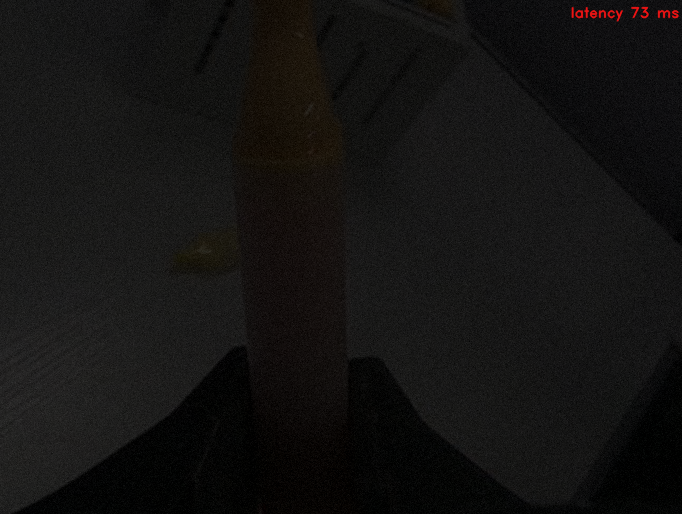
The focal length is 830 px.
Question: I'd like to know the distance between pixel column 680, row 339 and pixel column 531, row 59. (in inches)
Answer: 13.1 in

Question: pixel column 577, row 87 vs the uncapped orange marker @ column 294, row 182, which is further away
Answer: pixel column 577, row 87

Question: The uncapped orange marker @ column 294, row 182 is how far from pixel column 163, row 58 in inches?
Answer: 18.0 in

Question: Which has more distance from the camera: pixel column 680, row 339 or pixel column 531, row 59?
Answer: pixel column 531, row 59

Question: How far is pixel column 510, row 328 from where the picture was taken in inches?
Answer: 23.6 in

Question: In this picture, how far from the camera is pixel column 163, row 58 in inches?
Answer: 21.0 in

